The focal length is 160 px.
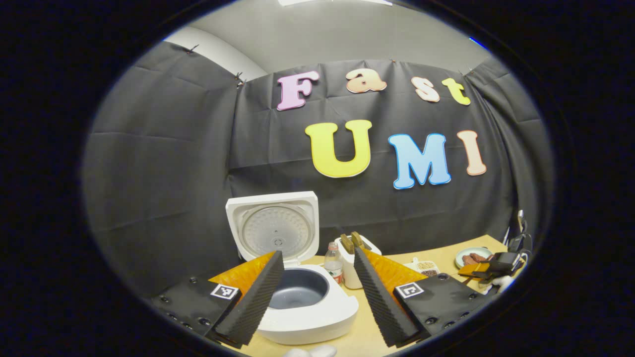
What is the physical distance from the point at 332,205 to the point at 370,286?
2.440 feet

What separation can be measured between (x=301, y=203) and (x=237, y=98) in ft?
3.675

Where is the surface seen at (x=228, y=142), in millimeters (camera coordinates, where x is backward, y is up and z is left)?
(-910, 290, 592)

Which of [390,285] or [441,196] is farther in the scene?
[441,196]

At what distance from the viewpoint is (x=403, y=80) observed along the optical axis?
2.337 feet

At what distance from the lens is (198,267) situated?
522 mm

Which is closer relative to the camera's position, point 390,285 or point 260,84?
point 390,285

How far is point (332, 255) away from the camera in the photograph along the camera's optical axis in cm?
48.2

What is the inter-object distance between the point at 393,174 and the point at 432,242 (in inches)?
22.01

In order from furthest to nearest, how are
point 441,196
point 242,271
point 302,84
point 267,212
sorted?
point 302,84, point 441,196, point 267,212, point 242,271

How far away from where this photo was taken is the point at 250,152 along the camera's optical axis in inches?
35.76

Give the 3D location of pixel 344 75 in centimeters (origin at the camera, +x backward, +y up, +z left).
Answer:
(-83.6, 80.1, -18.1)

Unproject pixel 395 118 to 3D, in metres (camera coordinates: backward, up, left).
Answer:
(-0.746, 0.391, -0.438)

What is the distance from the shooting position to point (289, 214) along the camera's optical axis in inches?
16.73

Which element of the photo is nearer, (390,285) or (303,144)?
(390,285)

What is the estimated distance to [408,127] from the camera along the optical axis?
2.402 ft

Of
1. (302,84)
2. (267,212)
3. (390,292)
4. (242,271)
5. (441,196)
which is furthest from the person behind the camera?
(302,84)

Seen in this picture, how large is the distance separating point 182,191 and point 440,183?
135.0 cm

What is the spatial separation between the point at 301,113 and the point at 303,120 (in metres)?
0.065

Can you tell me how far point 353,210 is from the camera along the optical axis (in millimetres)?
800

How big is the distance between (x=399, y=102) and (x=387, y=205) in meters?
0.674

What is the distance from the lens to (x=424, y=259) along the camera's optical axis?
1.742 feet

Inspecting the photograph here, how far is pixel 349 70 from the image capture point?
0.828 meters
